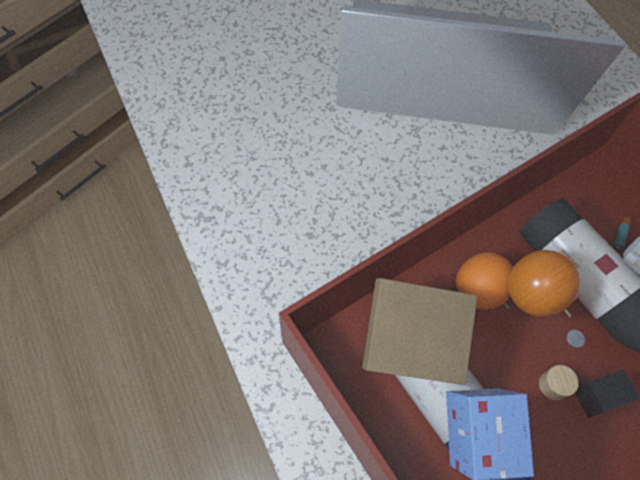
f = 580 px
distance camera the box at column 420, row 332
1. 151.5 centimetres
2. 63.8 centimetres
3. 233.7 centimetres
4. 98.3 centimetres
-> 2. 63.8 centimetres
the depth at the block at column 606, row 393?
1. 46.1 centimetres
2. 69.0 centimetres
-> 2. 69.0 centimetres
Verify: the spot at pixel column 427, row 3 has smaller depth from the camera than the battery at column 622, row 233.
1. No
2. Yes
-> 1. No
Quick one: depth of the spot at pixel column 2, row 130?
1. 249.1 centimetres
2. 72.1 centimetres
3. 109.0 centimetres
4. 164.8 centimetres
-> 4. 164.8 centimetres
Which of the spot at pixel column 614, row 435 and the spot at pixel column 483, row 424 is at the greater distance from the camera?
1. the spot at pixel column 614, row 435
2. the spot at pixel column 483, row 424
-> 1. the spot at pixel column 614, row 435
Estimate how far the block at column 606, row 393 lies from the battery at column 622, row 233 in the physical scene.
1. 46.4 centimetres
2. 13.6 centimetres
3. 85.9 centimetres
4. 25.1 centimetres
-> 4. 25.1 centimetres
